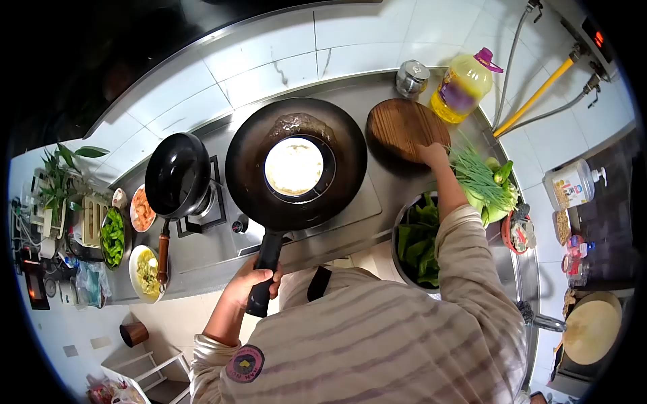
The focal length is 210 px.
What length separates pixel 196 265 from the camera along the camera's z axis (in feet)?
2.044

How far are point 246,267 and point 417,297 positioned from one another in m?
0.279

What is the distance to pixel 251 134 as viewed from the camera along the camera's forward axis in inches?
18.95

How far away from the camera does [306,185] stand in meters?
0.433

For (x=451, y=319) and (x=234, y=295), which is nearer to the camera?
(x=451, y=319)

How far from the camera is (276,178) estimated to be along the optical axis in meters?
0.432

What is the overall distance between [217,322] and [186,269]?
16.99 inches

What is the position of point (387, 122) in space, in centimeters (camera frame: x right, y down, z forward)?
(19.8, -27.1, 63.9)

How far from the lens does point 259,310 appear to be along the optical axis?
11.51 inches

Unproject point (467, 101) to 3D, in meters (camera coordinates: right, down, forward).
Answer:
(0.500, -0.365, 0.553)

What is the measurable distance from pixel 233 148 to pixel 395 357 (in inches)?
19.82

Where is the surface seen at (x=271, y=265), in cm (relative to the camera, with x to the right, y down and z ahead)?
(-9.8, 10.7, 34.0)

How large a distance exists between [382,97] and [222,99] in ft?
2.105

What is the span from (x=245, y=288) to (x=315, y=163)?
0.910 ft

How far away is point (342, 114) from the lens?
0.455m

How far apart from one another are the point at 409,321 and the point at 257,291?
24.1 cm

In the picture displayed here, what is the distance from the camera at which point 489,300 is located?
0.179 m

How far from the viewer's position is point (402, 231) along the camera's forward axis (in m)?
0.477

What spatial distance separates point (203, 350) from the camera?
256mm
